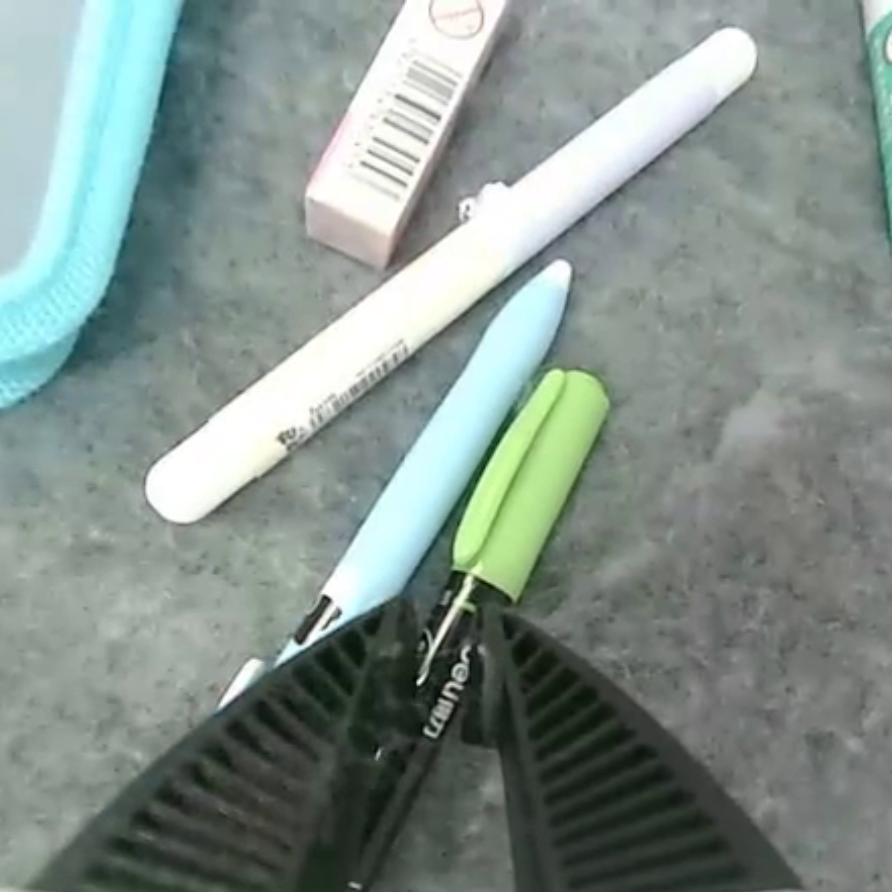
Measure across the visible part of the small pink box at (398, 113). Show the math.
Real span ≈ 1.7 cm
Edges: (356, 93), (447, 137)
Span in the image = √((447 - 356)² + (137 - 93)²) = 101 px
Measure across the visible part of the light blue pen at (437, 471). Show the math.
Real span ≈ 1.1 cm
Edges: (409, 454), (464, 489)
Span in the image = √((464 - 409)² + (489 - 454)²) = 65 px
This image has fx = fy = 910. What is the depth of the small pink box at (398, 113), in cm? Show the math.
Distance from the camera = focal length × real span / span in the image = 910 × 1.7 / 101 = 15.3 cm
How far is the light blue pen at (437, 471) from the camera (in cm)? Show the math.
Distance from the camera = focal length × real span / span in the image = 910 × 1.1 / 65 = 15.4 cm
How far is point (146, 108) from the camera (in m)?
0.148
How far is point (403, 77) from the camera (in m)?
0.161
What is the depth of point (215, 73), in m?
0.166
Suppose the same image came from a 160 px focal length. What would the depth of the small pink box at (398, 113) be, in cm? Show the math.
Distance from the camera = focal length × real span / span in the image = 160 × 1.7 / 101 = 2.7 cm
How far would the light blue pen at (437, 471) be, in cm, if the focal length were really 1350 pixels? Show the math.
Distance from the camera = focal length × real span / span in the image = 1350 × 1.1 / 65 = 22.8 cm
